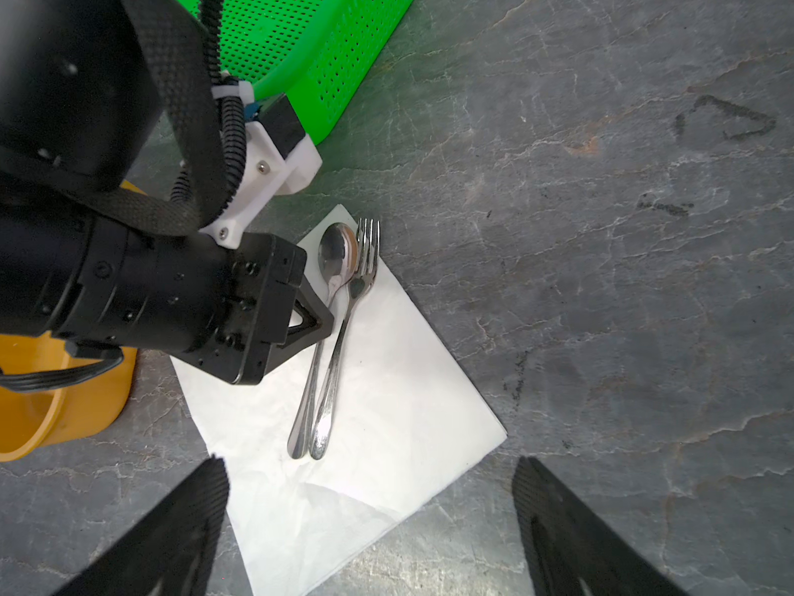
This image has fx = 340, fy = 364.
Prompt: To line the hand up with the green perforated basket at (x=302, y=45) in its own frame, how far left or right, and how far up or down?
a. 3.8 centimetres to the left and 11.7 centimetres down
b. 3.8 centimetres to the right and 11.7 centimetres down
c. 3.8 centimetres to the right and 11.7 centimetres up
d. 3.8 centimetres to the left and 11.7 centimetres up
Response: d. 3.8 centimetres to the left and 11.7 centimetres up

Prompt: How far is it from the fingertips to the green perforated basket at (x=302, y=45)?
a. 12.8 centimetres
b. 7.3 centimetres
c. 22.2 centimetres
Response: c. 22.2 centimetres

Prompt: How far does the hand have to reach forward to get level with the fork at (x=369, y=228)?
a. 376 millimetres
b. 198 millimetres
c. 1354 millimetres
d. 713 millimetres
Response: b. 198 millimetres

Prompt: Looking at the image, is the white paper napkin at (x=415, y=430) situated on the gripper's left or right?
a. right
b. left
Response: a. right

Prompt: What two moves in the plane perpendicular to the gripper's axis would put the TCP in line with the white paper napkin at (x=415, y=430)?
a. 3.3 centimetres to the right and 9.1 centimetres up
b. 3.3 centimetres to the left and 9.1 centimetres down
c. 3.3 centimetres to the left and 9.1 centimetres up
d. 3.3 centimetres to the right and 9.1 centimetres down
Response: d. 3.3 centimetres to the right and 9.1 centimetres down

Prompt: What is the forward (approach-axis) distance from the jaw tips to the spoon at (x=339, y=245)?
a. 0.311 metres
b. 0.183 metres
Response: b. 0.183 metres

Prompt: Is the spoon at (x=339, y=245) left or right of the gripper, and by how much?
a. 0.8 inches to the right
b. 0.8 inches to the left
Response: b. 0.8 inches to the left

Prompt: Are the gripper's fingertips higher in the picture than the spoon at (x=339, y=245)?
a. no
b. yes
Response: a. no

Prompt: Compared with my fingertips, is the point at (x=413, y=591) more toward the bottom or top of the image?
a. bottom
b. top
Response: a. bottom

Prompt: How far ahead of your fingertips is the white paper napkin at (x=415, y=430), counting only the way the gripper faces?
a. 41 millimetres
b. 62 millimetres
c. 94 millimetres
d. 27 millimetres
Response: c. 94 millimetres

